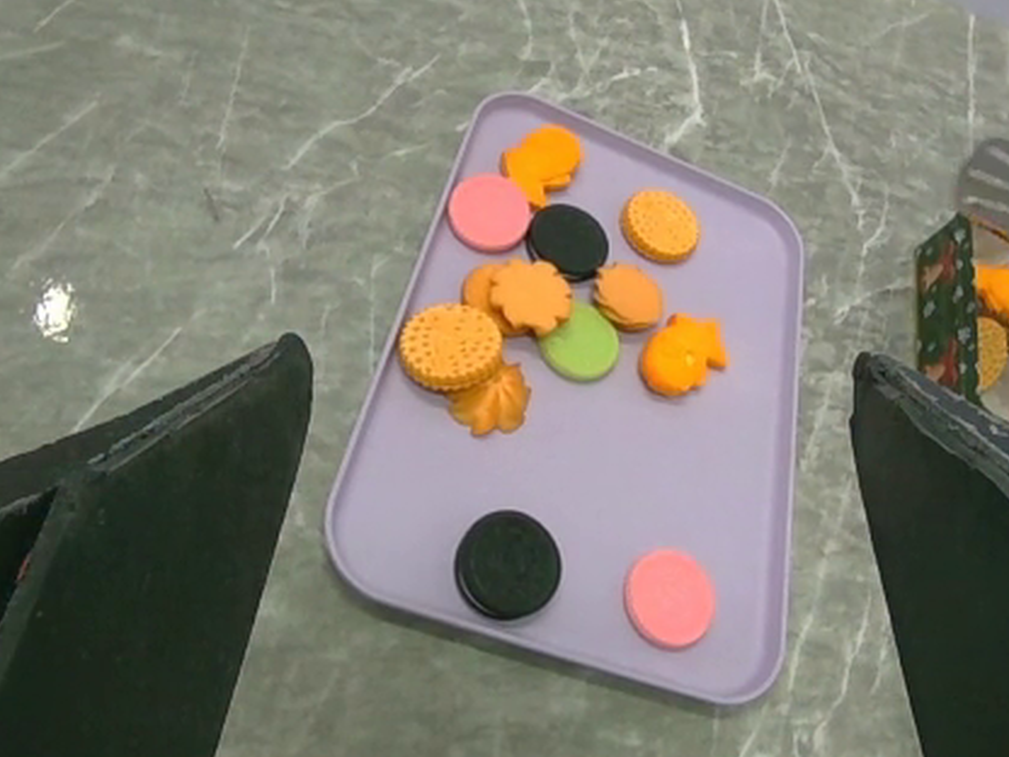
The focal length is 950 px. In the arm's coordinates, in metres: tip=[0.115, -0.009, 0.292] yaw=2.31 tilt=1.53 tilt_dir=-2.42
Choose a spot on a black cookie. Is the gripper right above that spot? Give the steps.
Black cookie: at (503, 564)
Where the gripper would land: (284, 712)
Error right in the picture ≈ 0.076 m
Error up in the picture ≈ 0.064 m
Picture right, in the arm's axes = (cos(yaw), sin(yaw)) = (cos(2.31), sin(2.31)) = (-0.674, 0.739)
Picture up, in the arm's axes = (-sin(yaw), cos(yaw)) = (-0.739, -0.674)
Move = error right × picture right + error up × picture up = 0.076 × (-0.674, 0.739) + 0.064 × (-0.739, -0.674) = (-0.099, 0.013) m
Target = tip + move = (0.115, -0.009) + (-0.099, 0.013) = (0.016, 0.004) m
Distance to move = √((-0.099)² + 0.013²) = 0.100 m
Lined up (within 0.02 m)? 0.100 ≥ 0.02, so no
